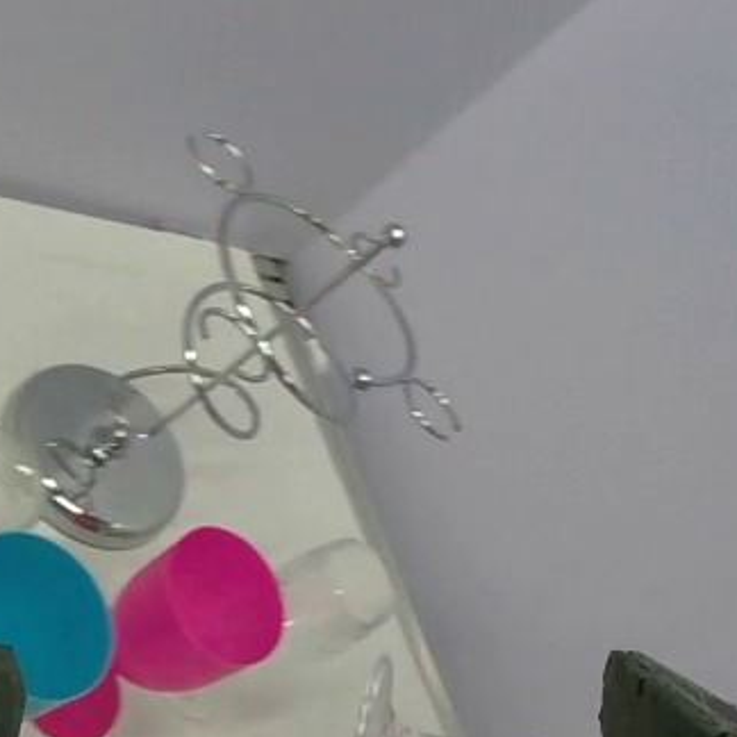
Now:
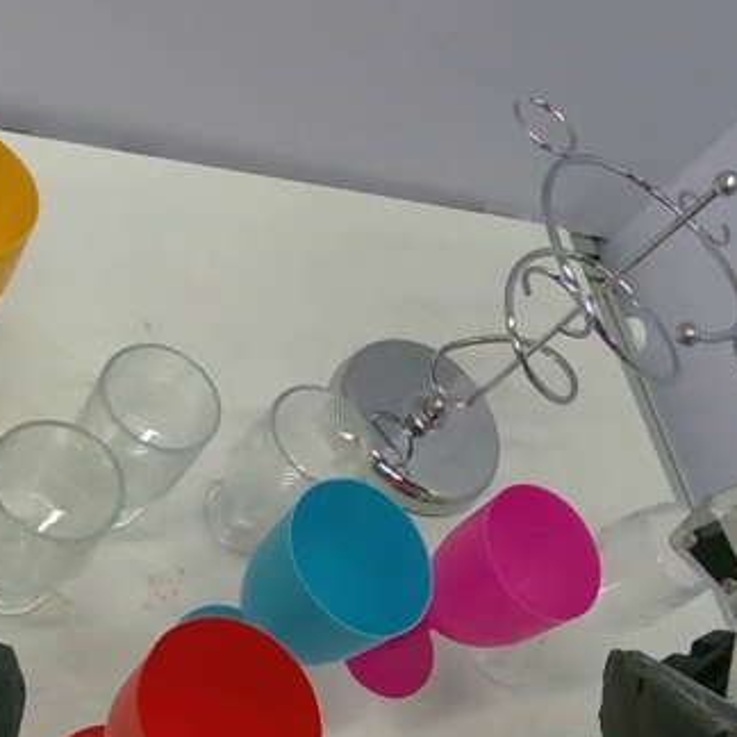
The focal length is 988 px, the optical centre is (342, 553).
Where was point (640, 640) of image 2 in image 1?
[328, 674]
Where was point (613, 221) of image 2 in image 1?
[293, 246]
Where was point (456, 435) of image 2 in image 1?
[138, 465]
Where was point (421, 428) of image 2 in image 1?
[102, 459]
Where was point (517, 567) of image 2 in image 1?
[202, 610]
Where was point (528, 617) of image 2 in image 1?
[214, 664]
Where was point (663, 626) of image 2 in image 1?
[344, 659]
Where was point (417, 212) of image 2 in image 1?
[91, 229]
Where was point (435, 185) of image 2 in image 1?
[110, 202]
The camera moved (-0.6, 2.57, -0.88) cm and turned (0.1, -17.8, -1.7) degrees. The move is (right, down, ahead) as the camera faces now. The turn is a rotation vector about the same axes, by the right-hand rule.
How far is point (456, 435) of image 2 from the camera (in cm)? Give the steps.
Same point in image 1: (138, 465)
Lens distortion: small
Corrected for the turn = (138, 465) rotated by (-0.1, 17.8, 1.7) degrees = (451, 467)
Shift in y = 467 − 435 = 32 px
Pixels from centre = 467 − 553 = -86 px
Depth = (focal length × move down − pixels from centre × move ahead) / shift = (988 × 2.57 − (-86) × (-0.88)) / 32 = (2539.16 − 75.68) / 32 = 2463.48 / 32 = 77.0 cm
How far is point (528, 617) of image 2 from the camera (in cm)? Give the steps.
Same point in image 1: (214, 664)
Lens distortion: small
Corrected for the turn = (214, 664) rotated by (-0.1, 17.8, 1.7) degrees = (520, 667)
Shift in y = 667 − 617 = 50 px
Pixels from centre = 667 − 553 = 114 px
Depth = (focal length × move down − pixels from centre × move ahead) / shift = (988 × 2.57 − 114 × (-0.88)) / 50 = (2539.16 − (-100.32)) / 50 = 2639.48 / 50 = 52.8 cm
